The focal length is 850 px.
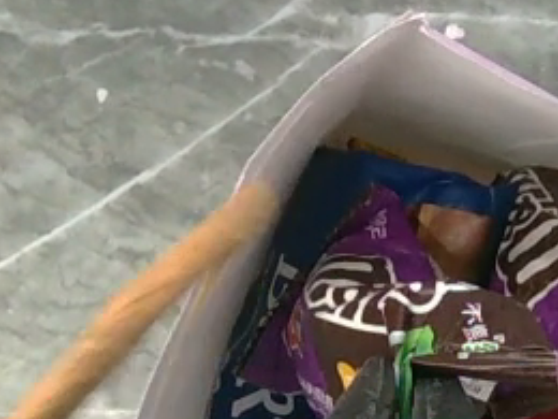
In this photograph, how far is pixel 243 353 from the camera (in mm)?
227

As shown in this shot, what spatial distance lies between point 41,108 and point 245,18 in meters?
0.084

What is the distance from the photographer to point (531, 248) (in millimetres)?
192

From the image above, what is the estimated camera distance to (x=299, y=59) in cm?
34.7

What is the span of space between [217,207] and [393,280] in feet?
0.589

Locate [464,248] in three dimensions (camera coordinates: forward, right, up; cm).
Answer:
(20.3, 4.5, -0.9)

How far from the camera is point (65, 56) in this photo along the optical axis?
343 millimetres

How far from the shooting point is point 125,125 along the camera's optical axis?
34.3 cm

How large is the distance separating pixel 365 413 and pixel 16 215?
25.3 cm

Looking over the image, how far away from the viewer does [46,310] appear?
0.338 meters

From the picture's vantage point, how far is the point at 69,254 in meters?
0.340

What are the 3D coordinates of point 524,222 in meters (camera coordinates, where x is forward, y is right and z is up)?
(0.198, 0.059, -0.003)

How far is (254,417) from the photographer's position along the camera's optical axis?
0.232 m

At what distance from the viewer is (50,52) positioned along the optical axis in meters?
0.342

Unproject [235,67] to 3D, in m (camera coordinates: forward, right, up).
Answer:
(0.346, -0.016, 0.055)

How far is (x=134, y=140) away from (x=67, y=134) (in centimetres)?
2.4
